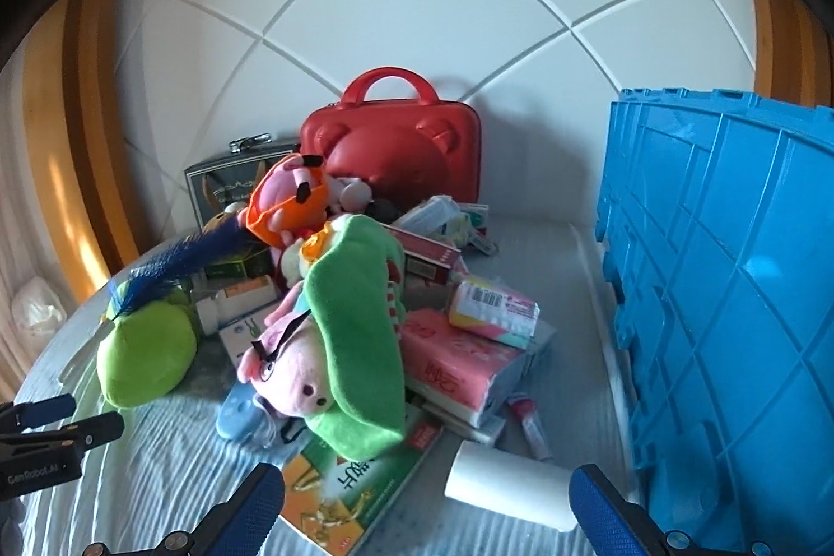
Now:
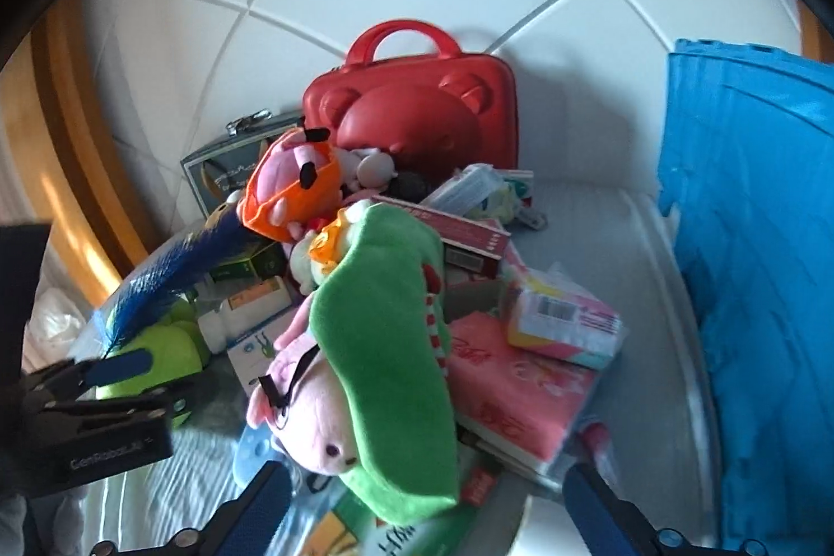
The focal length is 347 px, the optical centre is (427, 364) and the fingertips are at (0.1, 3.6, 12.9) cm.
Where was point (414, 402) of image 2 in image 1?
[375, 352]
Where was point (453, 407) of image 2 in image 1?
[403, 366]
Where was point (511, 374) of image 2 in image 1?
[450, 344]
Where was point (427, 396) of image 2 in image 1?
[385, 349]
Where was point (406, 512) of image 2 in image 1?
[363, 447]
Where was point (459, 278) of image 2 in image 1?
[417, 283]
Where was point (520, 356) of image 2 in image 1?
[458, 334]
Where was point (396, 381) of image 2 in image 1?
[363, 335]
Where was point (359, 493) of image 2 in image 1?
[325, 436]
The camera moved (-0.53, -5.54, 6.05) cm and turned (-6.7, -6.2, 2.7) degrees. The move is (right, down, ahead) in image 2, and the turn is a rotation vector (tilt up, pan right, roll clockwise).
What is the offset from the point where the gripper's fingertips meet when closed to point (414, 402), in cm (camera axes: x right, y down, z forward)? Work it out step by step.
In image 1: (375, 352)
Lens distortion: small
Corrected for the turn = (375, 352) rotated by (6.7, 6.2, -2.7) degrees = (411, 313)
Shift in y = 313 − 402 = -89 px
Pixels from centre = 313 − 364 = -51 px
Depth = (focal length × move down − pixels from centre × move ahead) / shift = (347 × (-5.54) − (-51) × 6.05) / (-89) = (-1922.38 − (-308.55)) / (-89) = -1613.83 / (-89) = 18.1 cm
Right of the camera = (x − centre x) × depth / focal length = (414 − 427) × 18.1 / 347 = -0.7 cm
Down from the camera = (y − centre y) × depth / focal length = (402 − 364) × 18.1 / 347 = 2.0 cm
Offset = (right, down, depth) − fingertips = (-0.7, 2.0, 18.1) − (0.1, 3.6, 12.9) = (-0.8, -1.6, 5.2) cm
Is that point where the fingertips would close? no
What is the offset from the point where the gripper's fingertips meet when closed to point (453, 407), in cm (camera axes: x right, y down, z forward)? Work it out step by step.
In image 1: (403, 366)
Lens distortion: small
Corrected for the turn = (403, 366) rotated by (6.7, 6.2, -2.7) degrees = (440, 326)
Shift in y = 326 − 407 = -81 px
Pixels from centre = 326 − 364 = -38 px
Depth = (focal length × move down − pixels from centre × move ahead) / shift = (347 × (-5.54) − (-38) × 6.05) / (-81) = (-1922.38 − (-229.9)) / (-81) = -1692.48 / (-81) = 20.9 cm
Right of the camera = (x − centre x) × depth / focal length = (453 − 427) × 20.9 / 347 = 1.6 cm
Down from the camera = (y − centre y) × depth / focal length = (407 − 364) × 20.9 / 347 = 2.6 cm
Offset = (right, down, depth) − fingertips = (1.6, 2.6, 20.9) − (0.1, 3.6, 12.9) = (1.5, -1.0, 8.0) cm
Is that point where the fingertips would close? no
